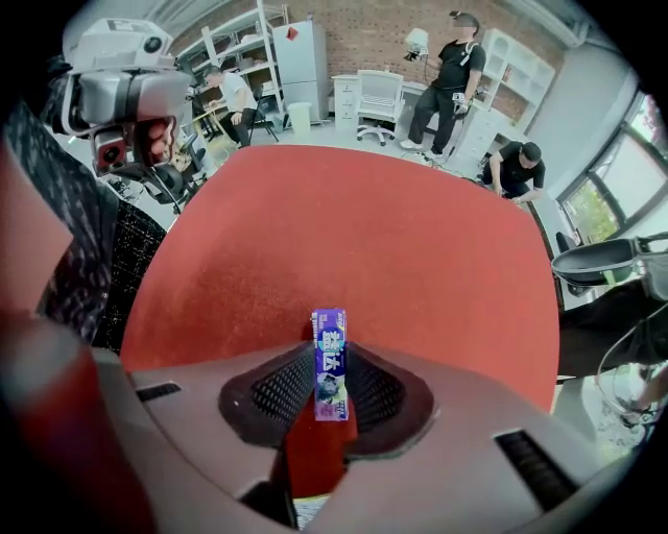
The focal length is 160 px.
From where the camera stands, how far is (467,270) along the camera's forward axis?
0.135 metres

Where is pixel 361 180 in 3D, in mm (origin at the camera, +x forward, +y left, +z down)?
(189, -39, -107)

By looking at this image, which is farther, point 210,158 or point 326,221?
point 210,158

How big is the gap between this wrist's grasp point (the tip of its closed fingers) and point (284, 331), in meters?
0.034

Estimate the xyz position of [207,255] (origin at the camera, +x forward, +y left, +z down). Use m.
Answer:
(0.152, 0.141, -0.010)

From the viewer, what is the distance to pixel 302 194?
7.16 inches

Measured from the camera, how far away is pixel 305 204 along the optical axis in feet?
0.571

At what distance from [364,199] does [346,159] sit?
0.306 ft

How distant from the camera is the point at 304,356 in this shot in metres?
0.090

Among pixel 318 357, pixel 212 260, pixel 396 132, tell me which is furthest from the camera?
pixel 396 132

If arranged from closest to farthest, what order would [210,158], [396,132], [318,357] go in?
[318,357], [210,158], [396,132]

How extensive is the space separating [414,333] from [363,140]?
2.346 m

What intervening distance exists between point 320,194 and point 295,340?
0.158m

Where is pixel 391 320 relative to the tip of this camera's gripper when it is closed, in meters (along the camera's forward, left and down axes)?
(0.014, -0.056, -0.007)

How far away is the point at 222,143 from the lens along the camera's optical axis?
1.841m

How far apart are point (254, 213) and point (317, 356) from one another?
16.6cm

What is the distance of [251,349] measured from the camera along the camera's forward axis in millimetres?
113

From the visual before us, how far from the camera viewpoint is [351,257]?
14.5 centimetres

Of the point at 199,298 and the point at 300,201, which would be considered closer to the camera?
the point at 199,298

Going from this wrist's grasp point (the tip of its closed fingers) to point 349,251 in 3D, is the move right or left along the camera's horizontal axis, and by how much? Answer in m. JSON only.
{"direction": "right", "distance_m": 0.023}

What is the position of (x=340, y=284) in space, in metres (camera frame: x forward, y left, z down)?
(0.134, -0.008, 0.017)

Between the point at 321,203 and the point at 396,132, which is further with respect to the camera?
the point at 396,132

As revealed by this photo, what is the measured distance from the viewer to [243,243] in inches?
6.12

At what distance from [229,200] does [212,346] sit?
0.591ft

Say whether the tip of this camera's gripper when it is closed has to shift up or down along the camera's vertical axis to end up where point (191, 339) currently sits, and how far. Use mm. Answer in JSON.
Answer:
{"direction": "down", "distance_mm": 20}

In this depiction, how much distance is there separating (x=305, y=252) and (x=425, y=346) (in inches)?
5.27

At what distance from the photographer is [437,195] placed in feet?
0.587
